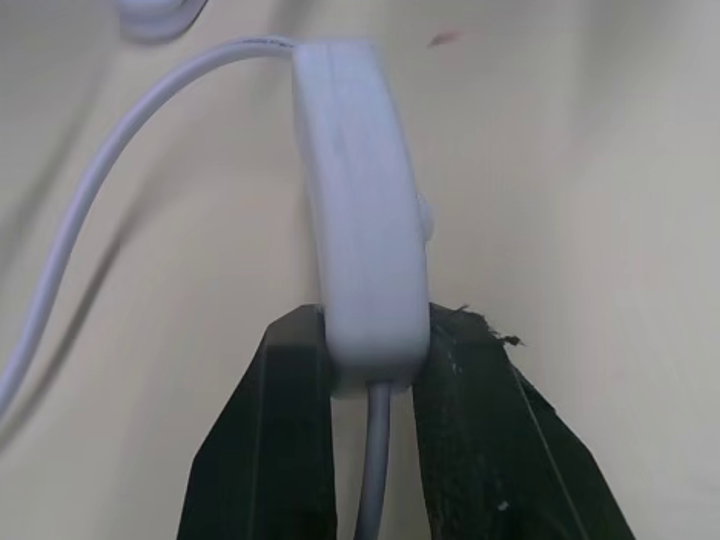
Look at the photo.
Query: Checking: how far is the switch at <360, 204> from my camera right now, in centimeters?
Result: It's 8.3 cm away.
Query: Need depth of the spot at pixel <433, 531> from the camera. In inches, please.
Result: 3.3 in or so.
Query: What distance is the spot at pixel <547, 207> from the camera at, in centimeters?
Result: It's 13.4 cm away.
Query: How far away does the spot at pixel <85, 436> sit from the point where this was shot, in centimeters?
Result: It's about 12.5 cm away.
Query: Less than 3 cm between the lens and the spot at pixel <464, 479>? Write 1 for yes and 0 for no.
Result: 0
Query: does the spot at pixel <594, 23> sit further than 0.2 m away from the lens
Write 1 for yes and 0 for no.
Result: 0
